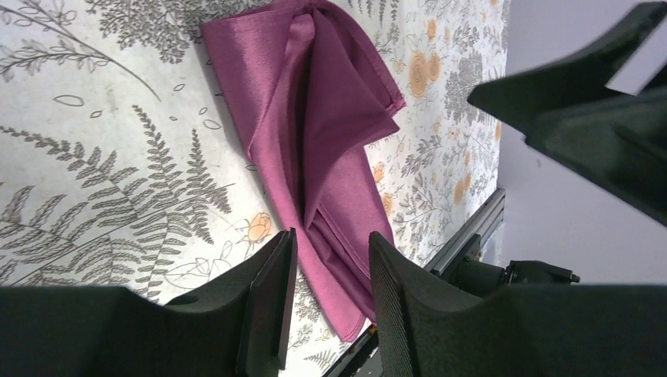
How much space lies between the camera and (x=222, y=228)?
186 millimetres

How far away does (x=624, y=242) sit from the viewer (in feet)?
2.140

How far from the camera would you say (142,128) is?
14.6 cm

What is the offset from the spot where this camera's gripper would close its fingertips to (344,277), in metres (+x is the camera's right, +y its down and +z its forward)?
(0.009, 0.047, 0.113)

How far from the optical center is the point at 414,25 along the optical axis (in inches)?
12.74

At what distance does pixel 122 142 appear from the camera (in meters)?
0.141

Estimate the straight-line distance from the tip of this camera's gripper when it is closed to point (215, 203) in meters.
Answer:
0.070

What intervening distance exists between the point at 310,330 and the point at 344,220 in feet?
0.301

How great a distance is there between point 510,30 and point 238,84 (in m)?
0.664

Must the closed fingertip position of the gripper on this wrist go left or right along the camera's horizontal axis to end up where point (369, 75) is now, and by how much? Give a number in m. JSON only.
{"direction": "right", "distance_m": 0.024}

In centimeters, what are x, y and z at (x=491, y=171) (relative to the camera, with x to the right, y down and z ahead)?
(29.9, -3.9, 64.3)

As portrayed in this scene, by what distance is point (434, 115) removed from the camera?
392 mm

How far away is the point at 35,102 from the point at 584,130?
213 mm

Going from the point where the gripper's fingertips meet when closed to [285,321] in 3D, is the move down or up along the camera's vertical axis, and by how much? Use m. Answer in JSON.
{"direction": "down", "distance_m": 0.027}

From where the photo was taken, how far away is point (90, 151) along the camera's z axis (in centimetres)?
13.2

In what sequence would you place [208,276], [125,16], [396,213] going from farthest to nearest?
[396,213], [208,276], [125,16]

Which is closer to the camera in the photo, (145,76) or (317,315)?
(145,76)

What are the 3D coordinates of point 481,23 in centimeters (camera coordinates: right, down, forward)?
(20.9, -24.2, 47.8)

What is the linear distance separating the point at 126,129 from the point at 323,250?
14.5cm

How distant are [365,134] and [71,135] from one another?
0.455 feet

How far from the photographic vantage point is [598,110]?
0.141 meters

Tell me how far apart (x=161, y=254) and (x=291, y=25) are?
0.440 feet

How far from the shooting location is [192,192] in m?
0.169

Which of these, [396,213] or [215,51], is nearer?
[215,51]

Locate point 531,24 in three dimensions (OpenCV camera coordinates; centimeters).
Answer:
(36.4, -31.1, 62.1)

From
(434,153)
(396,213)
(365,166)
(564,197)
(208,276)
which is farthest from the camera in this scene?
(564,197)
